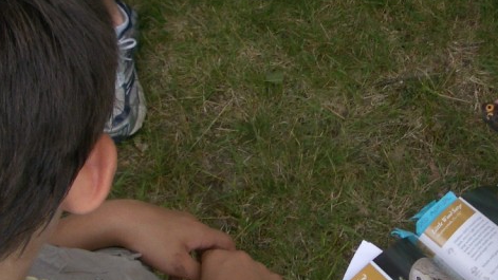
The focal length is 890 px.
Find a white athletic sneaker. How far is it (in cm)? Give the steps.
Position in the image: (126, 82)
Edge pixels: (122, 141), (128, 6)
Span in pixels = sqrt((128 - 122)**2 + (141 - 6)**2) = 135 px
Physical span ~ 22.1 cm
Depth = focal length * physical span / span in pixels = 890 * 22.1 / 135 = 145.7 cm
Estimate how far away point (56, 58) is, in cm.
75.6
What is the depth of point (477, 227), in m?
1.075
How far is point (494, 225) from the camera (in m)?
1.080
